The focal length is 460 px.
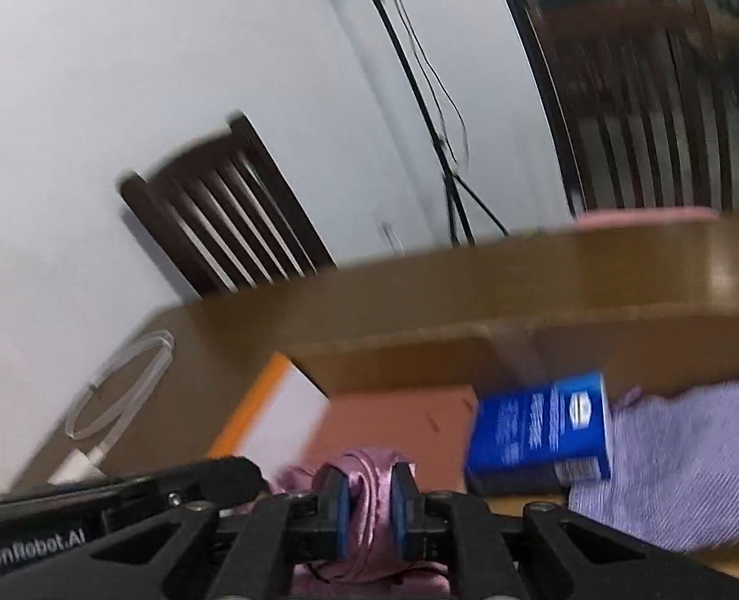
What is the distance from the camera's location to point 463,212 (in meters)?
1.69

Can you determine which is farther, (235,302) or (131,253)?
(131,253)

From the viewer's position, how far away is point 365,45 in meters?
1.56

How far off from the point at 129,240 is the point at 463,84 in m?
1.31

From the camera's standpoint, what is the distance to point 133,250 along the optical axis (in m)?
0.74

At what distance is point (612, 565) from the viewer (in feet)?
0.20

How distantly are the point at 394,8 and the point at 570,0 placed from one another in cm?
64.9

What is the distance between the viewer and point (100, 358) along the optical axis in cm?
65.7

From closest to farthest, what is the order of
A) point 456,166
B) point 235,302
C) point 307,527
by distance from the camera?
point 307,527
point 235,302
point 456,166

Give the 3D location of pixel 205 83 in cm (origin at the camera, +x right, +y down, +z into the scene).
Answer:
(-37.3, -51.5, 93.7)

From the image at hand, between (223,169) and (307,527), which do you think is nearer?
(307,527)

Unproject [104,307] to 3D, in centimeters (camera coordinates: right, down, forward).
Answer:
(-44.1, -0.2, 67.8)

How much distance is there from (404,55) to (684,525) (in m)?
1.53

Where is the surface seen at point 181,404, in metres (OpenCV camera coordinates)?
(-0.199, 0.105, 0.446)

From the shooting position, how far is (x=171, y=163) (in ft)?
2.52

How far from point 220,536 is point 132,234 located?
790mm

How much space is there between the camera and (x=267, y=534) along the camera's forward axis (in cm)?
7.4

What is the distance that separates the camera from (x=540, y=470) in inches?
7.84

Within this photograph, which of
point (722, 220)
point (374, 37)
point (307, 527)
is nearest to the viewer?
point (307, 527)

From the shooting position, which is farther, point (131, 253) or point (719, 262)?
point (131, 253)

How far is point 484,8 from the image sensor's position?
1355mm

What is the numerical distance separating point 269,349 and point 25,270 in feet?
1.45

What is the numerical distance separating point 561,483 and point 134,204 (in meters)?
0.74
